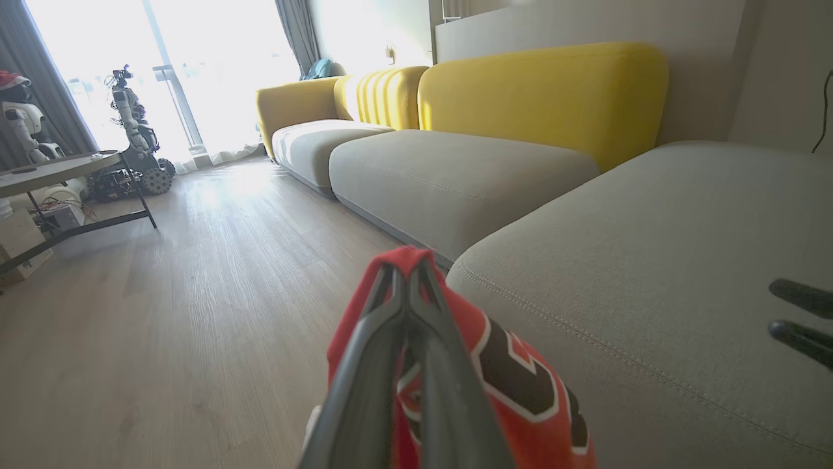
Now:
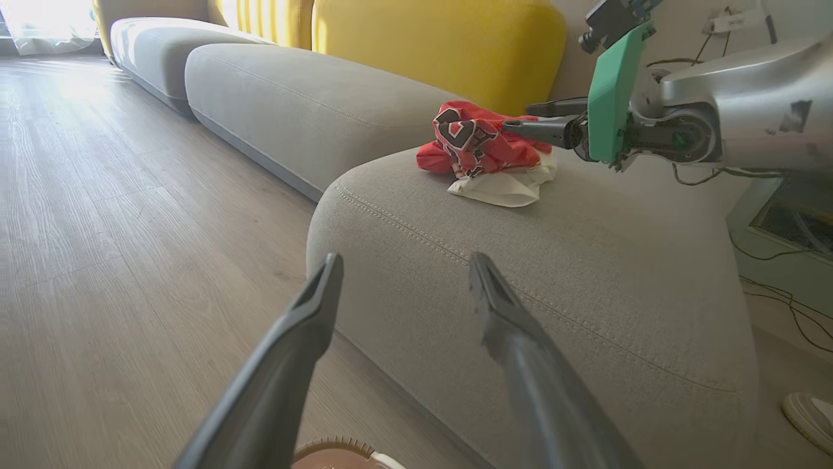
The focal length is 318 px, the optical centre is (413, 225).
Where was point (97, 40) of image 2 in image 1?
[261, 145]
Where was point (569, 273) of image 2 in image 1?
[675, 340]
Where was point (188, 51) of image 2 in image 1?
[330, 151]
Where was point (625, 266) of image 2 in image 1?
[735, 331]
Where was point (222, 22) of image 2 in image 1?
[348, 117]
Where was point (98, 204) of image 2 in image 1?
[282, 278]
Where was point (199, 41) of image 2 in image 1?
[336, 141]
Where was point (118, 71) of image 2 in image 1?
[277, 167]
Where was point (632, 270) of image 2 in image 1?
[743, 334]
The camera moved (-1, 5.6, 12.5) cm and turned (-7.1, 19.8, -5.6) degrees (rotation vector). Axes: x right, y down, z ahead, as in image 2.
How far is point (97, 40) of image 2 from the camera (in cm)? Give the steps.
In image 1: (261, 145)
Lens distortion: too large to triangulate
Depth by eye ≈ 251.8 cm
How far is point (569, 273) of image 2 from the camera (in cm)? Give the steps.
In image 1: (675, 340)
Lens distortion: too large to triangulate
Depth by eye ≈ 32.9 cm
